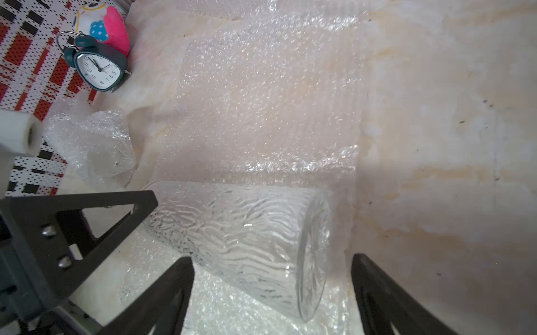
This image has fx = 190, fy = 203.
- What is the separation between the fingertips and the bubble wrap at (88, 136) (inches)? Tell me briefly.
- Around 16.5 in, I'd say.
